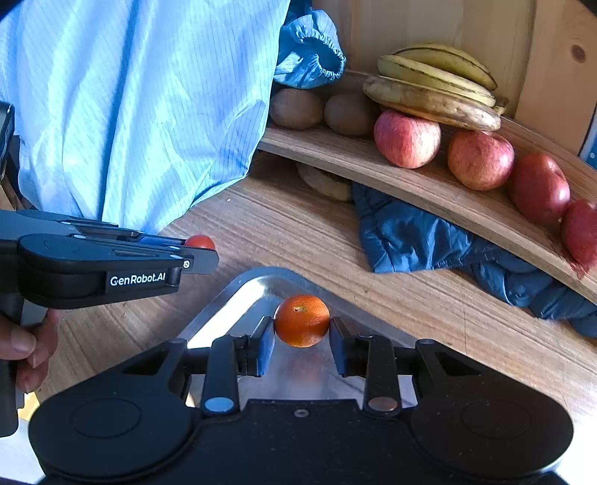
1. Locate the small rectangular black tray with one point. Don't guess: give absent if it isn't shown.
absent
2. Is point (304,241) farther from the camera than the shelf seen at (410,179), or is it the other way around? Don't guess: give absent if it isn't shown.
point (304,241)
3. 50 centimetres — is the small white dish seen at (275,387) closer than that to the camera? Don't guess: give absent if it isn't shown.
absent
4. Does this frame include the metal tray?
yes
